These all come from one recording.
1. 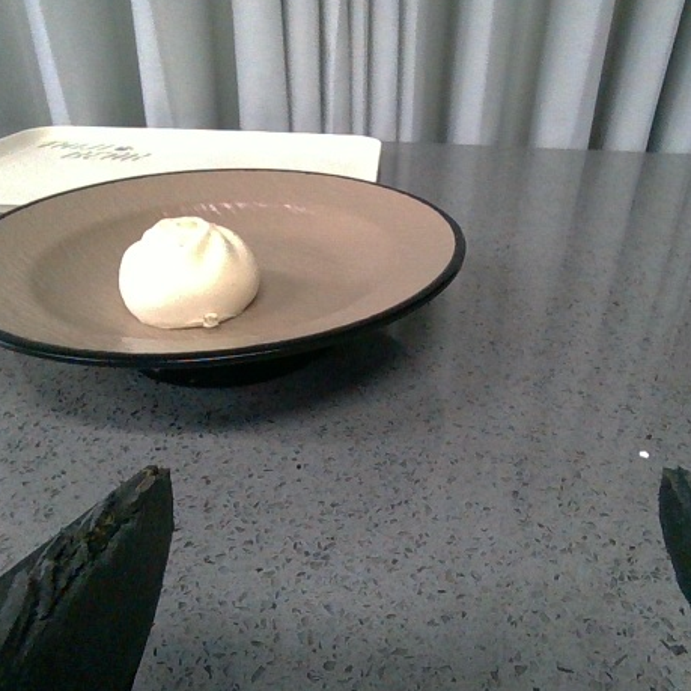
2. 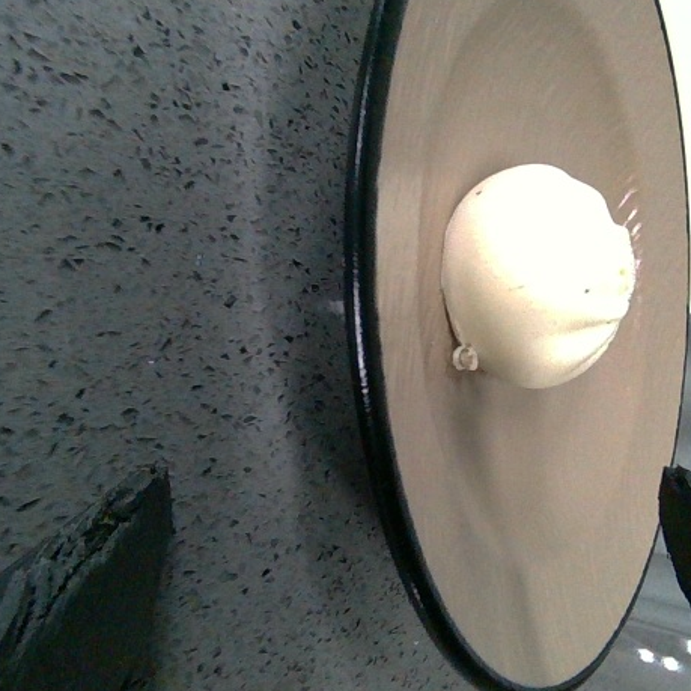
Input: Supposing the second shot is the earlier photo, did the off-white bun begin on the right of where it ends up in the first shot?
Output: yes
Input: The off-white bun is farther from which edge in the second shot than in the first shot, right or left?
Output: left
